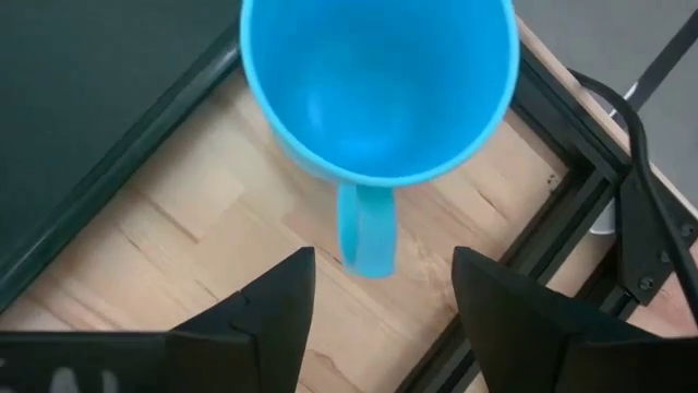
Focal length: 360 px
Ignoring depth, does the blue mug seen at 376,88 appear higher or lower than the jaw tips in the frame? Higher.
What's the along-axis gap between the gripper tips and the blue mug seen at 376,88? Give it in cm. 10.1 centimeters.
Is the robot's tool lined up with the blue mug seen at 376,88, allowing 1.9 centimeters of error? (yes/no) No.
